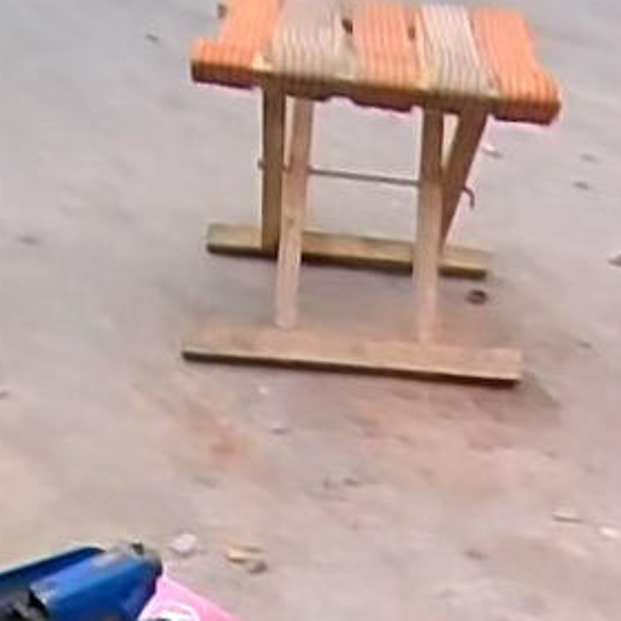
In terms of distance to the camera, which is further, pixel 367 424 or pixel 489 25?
pixel 489 25

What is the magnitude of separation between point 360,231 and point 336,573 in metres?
0.52

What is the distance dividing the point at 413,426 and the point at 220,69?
33.3cm

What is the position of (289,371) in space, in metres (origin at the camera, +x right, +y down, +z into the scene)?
(-0.018, 0.054, 1.129)

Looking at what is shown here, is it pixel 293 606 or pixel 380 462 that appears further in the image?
pixel 380 462

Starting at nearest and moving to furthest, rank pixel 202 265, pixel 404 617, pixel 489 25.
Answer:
pixel 404 617
pixel 489 25
pixel 202 265

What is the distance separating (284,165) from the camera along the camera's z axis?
1.19m

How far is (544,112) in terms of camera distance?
3.366ft

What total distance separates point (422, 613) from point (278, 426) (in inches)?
9.96

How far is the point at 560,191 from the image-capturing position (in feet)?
5.61

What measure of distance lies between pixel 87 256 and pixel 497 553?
0.59 metres

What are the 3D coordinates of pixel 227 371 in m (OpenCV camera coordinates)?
(-0.073, 0.054, 1.131)

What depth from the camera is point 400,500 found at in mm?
973

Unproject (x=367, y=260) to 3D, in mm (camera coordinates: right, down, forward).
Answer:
(61, -53, 1356)

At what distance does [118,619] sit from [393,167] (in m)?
0.60

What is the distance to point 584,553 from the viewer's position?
3.026 feet

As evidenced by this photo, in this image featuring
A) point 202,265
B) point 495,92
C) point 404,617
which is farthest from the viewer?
point 202,265

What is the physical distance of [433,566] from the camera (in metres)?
0.90

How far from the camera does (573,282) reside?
4.456 ft

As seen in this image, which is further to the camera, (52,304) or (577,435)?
(52,304)

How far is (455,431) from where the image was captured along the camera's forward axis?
42.13 inches

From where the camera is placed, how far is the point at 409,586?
881mm

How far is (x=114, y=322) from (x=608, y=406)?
1.529ft
